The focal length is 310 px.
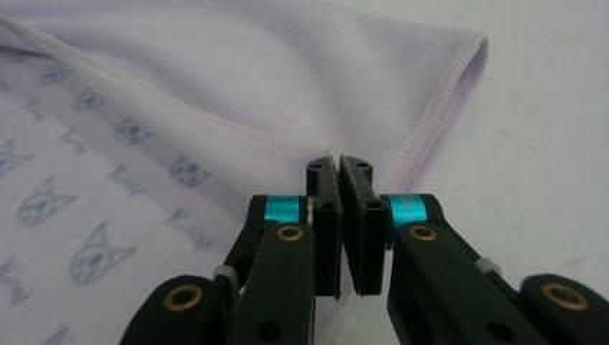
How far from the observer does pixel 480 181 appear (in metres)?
0.145

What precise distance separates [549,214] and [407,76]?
9.1 cm

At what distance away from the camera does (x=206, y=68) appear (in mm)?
189

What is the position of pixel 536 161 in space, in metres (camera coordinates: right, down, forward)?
(0.110, -0.005, 0.147)

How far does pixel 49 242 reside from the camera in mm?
154

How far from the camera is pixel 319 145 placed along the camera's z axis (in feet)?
0.489

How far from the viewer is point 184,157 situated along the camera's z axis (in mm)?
173

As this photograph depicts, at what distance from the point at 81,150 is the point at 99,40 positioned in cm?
8.5

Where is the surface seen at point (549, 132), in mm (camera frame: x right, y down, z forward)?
(123, -20, 156)

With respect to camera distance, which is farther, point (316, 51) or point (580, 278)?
point (316, 51)

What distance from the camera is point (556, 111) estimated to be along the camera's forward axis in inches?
6.39

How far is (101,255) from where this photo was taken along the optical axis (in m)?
0.147

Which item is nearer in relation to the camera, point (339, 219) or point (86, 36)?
point (339, 219)

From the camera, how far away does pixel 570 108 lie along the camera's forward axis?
6.39 inches

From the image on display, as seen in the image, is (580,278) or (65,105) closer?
(580,278)

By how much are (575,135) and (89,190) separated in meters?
0.253

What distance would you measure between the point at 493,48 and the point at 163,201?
0.708 feet
